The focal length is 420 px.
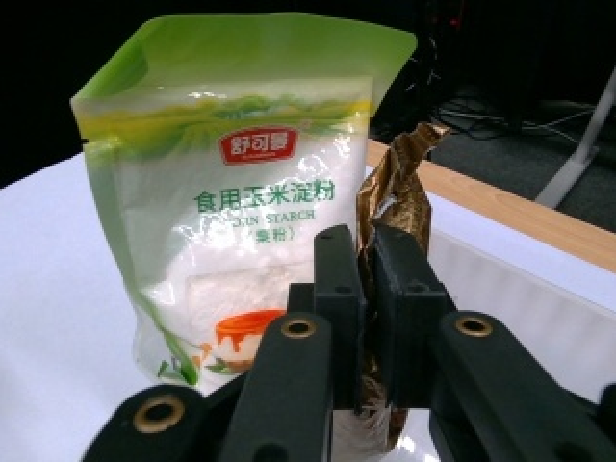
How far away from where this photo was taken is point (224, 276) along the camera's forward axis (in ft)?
0.709

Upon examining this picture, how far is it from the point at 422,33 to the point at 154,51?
166.4 centimetres

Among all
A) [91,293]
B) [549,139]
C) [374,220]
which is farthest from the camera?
[549,139]

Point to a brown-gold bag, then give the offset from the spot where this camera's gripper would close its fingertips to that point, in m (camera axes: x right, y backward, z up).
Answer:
(395, 193), offset (0.012, -0.009, 0.017)

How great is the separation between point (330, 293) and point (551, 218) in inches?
15.04

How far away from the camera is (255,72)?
18.6 centimetres

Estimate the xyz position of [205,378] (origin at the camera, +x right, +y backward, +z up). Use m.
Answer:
(-0.055, -0.227, -0.079)

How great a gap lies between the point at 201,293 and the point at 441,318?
0.161 meters

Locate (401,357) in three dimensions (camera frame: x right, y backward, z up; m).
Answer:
(0.018, -0.077, -0.024)

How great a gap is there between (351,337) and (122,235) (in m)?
0.154

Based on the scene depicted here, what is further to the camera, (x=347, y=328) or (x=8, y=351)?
(x=8, y=351)

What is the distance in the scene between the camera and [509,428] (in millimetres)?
48

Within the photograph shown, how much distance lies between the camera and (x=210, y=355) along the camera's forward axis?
222mm

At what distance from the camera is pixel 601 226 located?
1.269m

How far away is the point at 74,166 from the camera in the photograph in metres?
0.448

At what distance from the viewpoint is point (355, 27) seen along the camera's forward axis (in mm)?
191

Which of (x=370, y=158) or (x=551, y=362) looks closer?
(x=551, y=362)

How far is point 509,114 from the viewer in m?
1.618
